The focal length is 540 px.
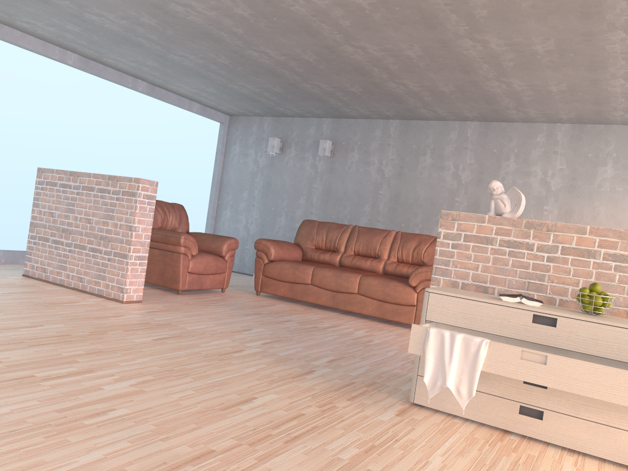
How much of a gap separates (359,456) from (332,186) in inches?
233

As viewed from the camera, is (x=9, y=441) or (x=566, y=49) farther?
(x=566, y=49)

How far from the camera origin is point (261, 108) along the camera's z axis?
25.7ft

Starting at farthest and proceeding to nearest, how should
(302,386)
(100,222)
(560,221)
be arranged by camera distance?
(560,221) → (100,222) → (302,386)

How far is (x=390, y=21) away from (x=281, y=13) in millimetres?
854

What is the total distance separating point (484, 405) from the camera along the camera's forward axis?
264 cm

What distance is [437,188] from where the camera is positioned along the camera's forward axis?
7029 mm

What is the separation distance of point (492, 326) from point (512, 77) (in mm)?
3152

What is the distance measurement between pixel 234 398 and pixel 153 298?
273 cm

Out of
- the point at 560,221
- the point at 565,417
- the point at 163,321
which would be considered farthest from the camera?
the point at 560,221

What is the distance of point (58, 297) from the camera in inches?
173

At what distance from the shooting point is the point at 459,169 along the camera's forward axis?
6909 millimetres

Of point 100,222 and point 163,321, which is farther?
point 100,222

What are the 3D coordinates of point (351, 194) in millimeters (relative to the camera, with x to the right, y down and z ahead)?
(521, -572, 7633)

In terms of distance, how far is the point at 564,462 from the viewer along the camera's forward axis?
231 centimetres

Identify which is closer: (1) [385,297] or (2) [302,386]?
(2) [302,386]

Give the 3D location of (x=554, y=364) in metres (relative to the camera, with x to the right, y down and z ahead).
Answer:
(1.02, 0.55, 2.30)

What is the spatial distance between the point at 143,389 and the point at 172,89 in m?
5.79

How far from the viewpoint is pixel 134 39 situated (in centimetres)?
545

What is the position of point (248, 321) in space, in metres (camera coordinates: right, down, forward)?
(-0.55, 0.72, 4.53)

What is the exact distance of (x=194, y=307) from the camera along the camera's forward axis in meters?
4.84

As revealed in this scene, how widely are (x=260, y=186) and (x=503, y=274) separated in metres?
5.75

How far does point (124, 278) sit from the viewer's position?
4.55 metres
